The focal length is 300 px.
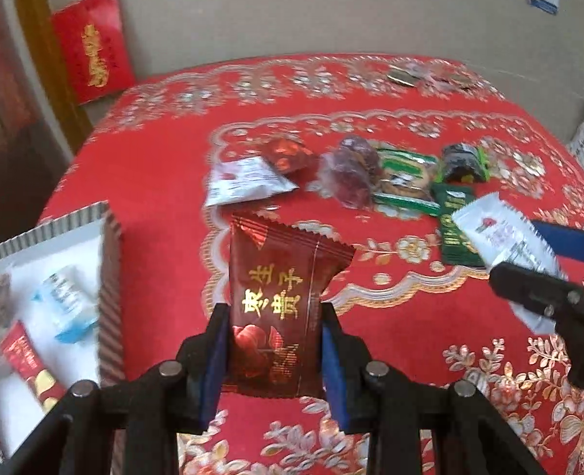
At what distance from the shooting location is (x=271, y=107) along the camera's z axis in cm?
39.2

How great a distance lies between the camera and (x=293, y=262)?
0.364 ft

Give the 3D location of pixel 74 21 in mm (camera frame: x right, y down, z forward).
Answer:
(-470, -482, 389)

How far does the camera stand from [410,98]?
41.7cm

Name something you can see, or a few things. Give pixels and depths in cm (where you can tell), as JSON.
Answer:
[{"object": "tablecloth", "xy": [398, 337], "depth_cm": 18.6}, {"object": "striped box", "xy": [33, 289]}, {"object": "dark red packet", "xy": [276, 303], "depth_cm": 10.3}]

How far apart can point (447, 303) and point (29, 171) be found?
72.8cm

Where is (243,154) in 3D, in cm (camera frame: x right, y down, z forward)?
(-5.3, -9.2, 31.8)

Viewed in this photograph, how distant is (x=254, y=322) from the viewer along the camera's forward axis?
0.330 feet

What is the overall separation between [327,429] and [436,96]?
0.506 meters

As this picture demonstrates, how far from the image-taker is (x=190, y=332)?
0.622 ft

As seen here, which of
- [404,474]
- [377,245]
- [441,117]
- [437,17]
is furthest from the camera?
[437,17]

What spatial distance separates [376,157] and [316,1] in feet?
1.579

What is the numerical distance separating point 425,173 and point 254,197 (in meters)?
0.164

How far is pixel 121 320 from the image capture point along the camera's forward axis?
0.632ft

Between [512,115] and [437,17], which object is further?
[437,17]

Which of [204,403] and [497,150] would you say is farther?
[497,150]

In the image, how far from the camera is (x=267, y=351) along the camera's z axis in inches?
3.86

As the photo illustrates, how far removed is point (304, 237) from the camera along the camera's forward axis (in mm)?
117
